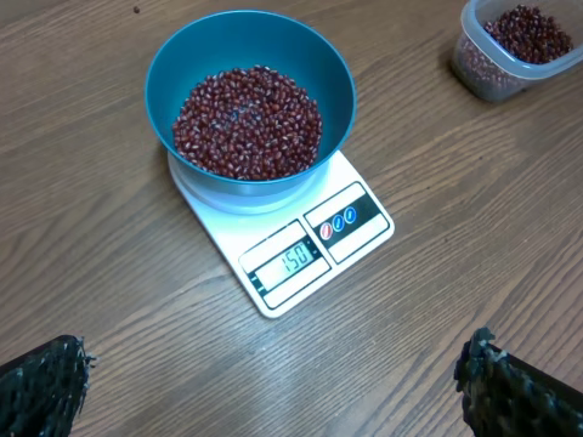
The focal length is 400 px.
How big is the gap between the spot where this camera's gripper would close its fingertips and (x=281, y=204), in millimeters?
260

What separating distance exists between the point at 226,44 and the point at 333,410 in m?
0.333

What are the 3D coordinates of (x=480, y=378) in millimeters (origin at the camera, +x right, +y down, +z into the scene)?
(43, 37, 91)

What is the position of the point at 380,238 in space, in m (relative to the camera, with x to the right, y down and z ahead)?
(0.083, 0.019, 0.373)

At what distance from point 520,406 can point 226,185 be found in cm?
24.1

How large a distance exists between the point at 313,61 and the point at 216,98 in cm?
9.4

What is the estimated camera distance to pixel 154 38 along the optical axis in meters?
0.445

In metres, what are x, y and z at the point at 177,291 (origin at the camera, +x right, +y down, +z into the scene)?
(-0.100, 0.065, 0.345)

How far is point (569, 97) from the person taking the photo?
48.9 cm

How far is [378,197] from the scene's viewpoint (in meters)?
0.406

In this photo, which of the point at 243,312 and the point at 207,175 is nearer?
the point at 207,175

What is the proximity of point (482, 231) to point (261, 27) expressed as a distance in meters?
0.293

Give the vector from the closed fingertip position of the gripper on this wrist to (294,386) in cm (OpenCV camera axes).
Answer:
(0.7, 10.7, 23.5)

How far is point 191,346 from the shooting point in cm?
33.0

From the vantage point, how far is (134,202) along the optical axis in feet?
1.215

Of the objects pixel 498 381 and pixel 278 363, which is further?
pixel 278 363

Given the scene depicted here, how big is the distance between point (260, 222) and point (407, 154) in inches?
7.28

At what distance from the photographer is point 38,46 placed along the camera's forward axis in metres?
0.422

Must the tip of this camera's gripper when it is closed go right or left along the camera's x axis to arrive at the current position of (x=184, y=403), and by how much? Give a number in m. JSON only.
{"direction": "left", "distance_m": 0.083}

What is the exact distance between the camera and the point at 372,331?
0.355 meters

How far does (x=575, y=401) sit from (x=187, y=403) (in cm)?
30.4

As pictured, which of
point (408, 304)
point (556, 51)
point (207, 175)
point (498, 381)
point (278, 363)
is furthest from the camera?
point (556, 51)

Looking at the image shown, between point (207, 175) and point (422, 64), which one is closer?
point (207, 175)

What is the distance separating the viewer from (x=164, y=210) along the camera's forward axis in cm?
37.1

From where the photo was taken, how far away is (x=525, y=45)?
47.1cm

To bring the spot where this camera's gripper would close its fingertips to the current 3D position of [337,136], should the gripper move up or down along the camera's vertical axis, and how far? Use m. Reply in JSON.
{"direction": "up", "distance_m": 0.103}

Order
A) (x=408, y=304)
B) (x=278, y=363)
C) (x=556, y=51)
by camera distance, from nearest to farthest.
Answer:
1. (x=278, y=363)
2. (x=408, y=304)
3. (x=556, y=51)
